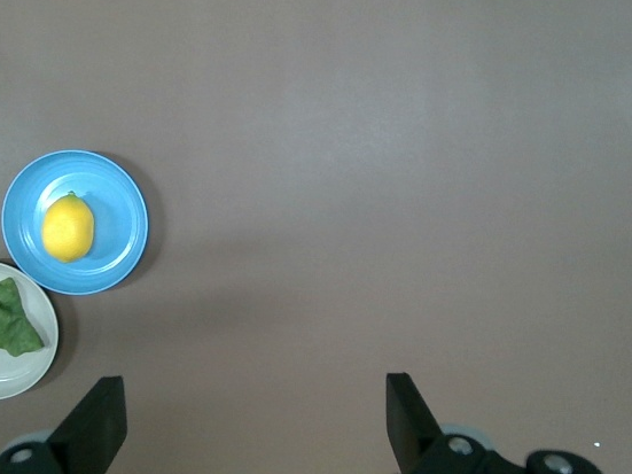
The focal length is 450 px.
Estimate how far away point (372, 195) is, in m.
0.624
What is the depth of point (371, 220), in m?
0.627
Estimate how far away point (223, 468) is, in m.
0.657
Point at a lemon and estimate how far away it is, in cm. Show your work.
Pixel: (68, 227)
Opposite edges: (47, 251), (89, 209)
Size in the image = sqrt((89 - 47)^2 + (251 - 209)^2) = 59 px
Real size ≈ 7.4 cm
Depth = focal length * real size / size in the image = 450 * 7.4 / 59 = 56.4 cm
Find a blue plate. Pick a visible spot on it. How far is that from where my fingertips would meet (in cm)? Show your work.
Where the fingertips would meet: at (256, 380), depth ≈ 16.4 cm
Blue plate: at (80, 171), depth ≈ 61.0 cm
Ahead = object depth - fingertip depth = 61.0 - 16.4 = 44.6 cm
Right of the fingertips ≈ -27.2 cm
Down from the fingertips ≈ -12.5 cm
Straight-line distance = sqrt(ahead^2 + right^2 + down^2) = sqrt(44.6^2 + (-27.2)^2 + (-12.5)^2) = 53.7 cm
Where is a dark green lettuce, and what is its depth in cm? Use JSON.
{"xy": [12, 332], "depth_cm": 61.1}
